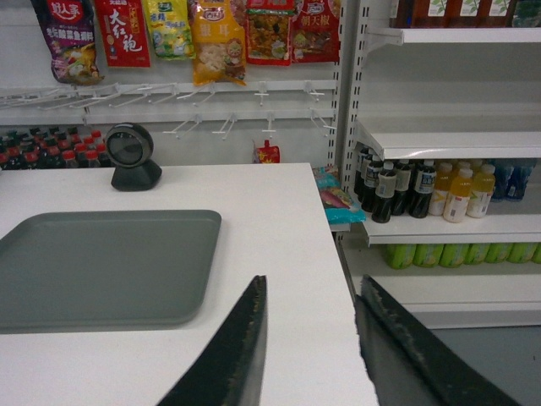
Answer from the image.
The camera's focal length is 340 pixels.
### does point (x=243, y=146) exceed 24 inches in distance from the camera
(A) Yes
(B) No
(A) Yes

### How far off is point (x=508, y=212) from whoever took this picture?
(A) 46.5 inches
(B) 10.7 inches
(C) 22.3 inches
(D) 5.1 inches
(A) 46.5 inches

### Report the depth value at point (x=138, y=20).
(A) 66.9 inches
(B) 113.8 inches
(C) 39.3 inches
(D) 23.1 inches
(C) 39.3 inches

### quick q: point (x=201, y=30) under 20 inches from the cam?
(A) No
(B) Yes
(A) No

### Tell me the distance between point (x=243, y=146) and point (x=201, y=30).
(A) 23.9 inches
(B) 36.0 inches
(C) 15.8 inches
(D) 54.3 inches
(C) 15.8 inches

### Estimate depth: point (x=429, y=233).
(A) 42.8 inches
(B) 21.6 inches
(A) 42.8 inches

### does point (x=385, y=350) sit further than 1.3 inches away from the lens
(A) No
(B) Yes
(B) Yes

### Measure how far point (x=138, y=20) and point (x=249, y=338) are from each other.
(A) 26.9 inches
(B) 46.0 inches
(B) 46.0 inches

